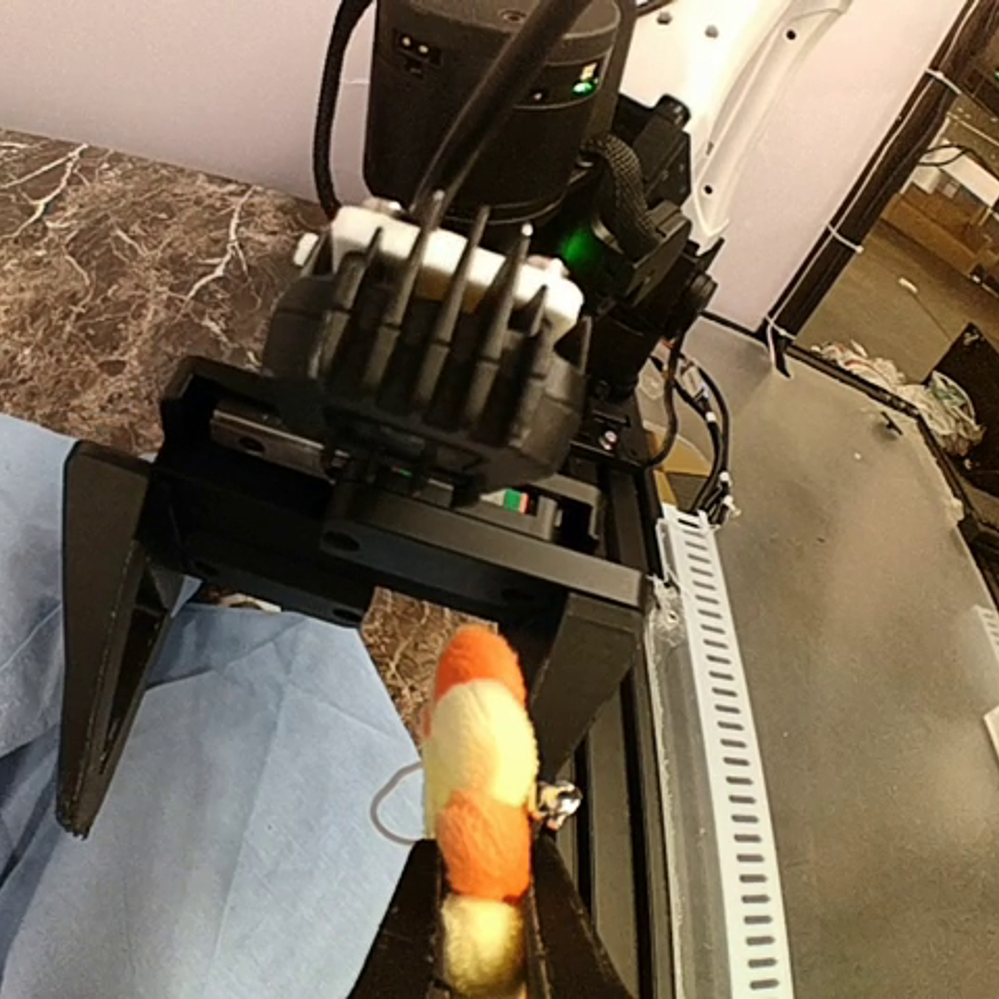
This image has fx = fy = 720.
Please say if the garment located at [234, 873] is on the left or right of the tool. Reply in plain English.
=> The garment lies to the gripper's left.
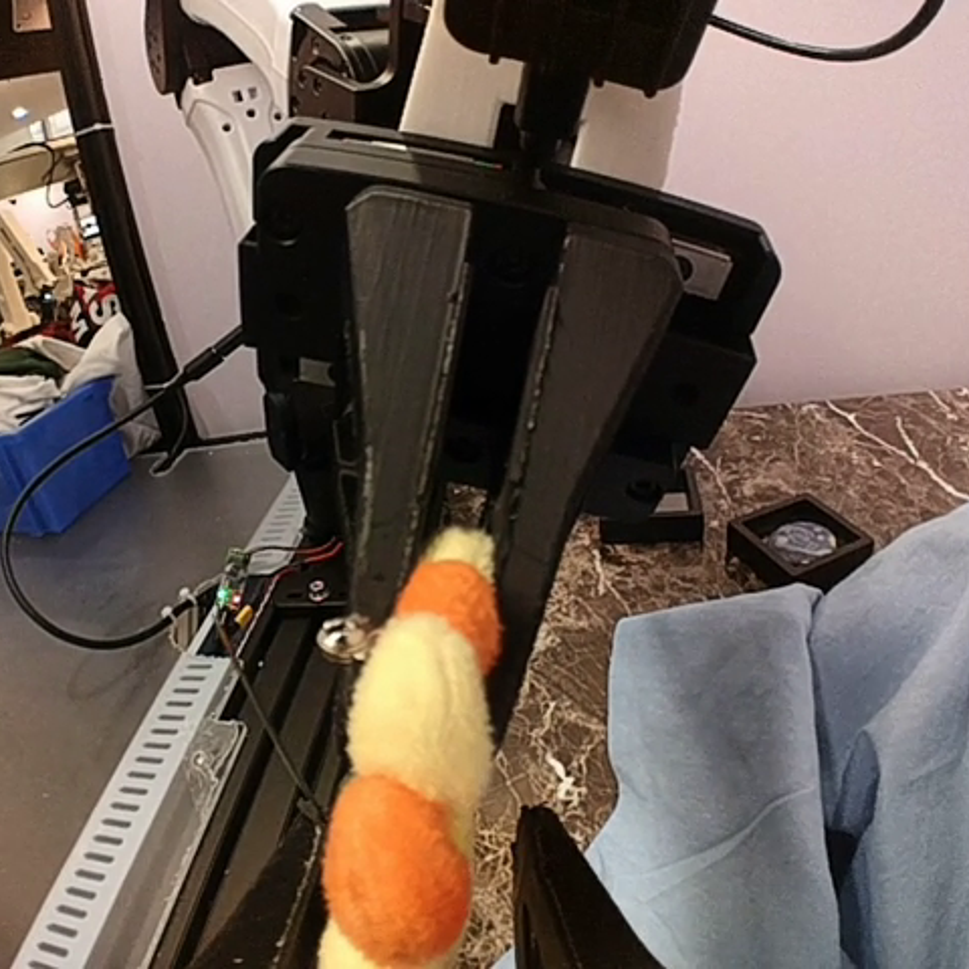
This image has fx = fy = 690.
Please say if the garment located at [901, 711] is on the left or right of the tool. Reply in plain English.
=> The garment located at [901, 711] lies to the gripper's right.
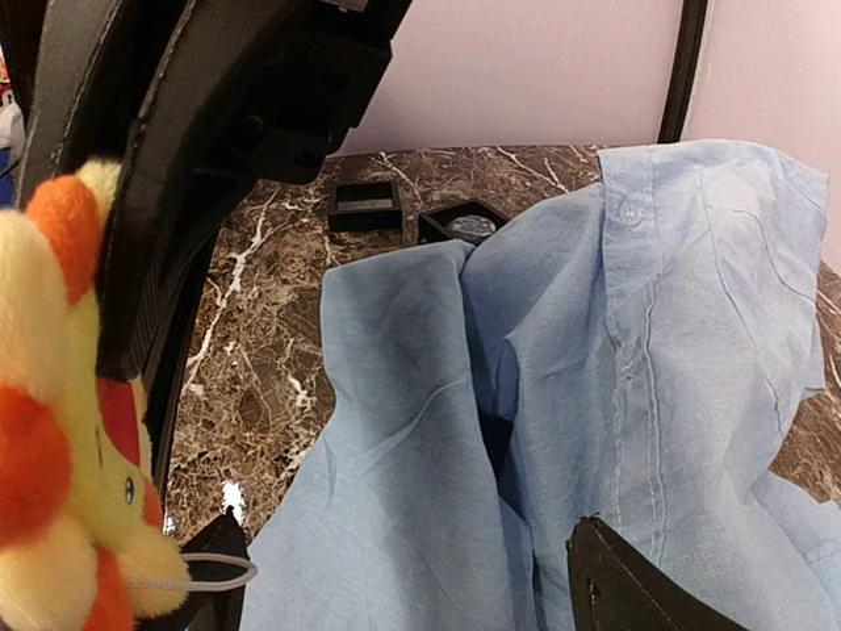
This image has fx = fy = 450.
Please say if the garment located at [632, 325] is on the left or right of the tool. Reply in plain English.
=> The garment located at [632, 325] lies to the gripper's right.
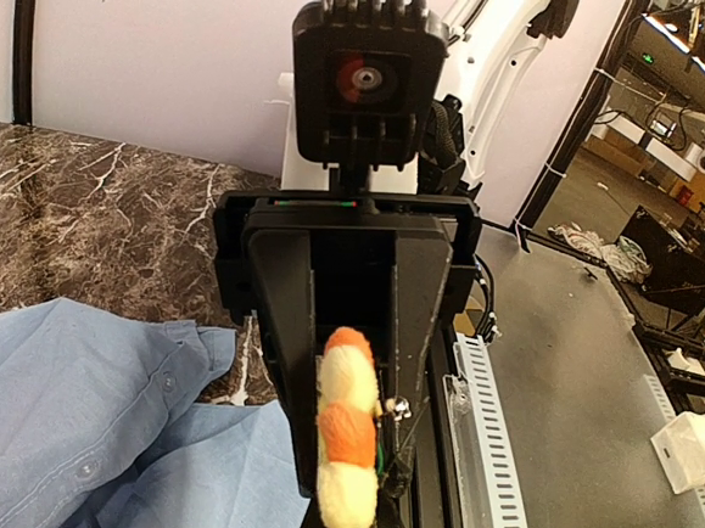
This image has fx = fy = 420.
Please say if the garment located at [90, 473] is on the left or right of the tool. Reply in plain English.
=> The garment lies to the gripper's left.
